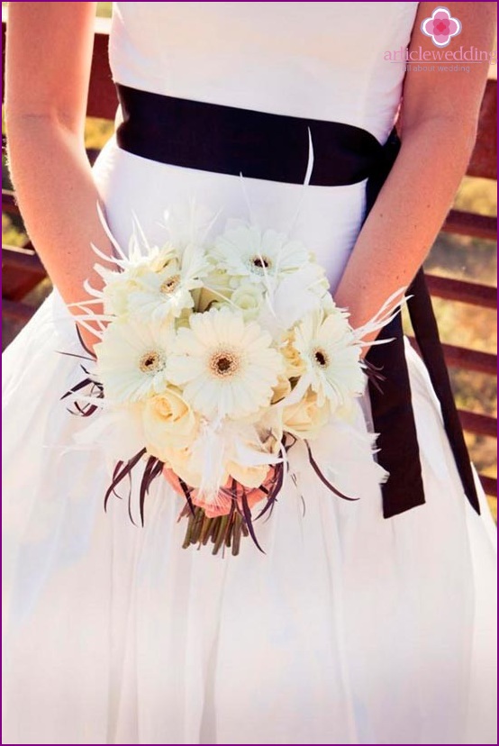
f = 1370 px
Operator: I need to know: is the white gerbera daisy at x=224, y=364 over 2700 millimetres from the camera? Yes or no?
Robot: No
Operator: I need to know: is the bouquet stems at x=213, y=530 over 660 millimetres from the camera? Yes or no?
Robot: Yes
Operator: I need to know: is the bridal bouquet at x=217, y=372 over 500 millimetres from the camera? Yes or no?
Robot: Yes
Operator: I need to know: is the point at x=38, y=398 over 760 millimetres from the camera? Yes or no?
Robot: Yes
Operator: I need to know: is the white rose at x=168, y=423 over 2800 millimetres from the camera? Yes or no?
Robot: No
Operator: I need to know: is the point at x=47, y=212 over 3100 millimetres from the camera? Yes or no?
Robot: No
